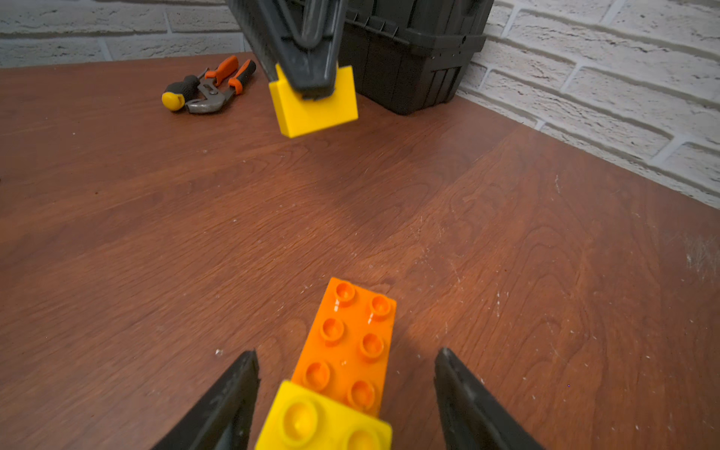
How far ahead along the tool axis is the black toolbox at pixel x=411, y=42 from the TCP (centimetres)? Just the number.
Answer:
37.3
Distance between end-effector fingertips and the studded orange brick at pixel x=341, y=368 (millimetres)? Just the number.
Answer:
17
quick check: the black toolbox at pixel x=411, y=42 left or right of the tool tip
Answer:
right
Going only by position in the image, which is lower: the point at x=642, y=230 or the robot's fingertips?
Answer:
the robot's fingertips
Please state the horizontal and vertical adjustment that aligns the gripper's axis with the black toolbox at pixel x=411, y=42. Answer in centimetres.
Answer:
right 8.9 and up 13.9
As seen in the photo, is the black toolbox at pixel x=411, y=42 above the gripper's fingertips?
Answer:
yes
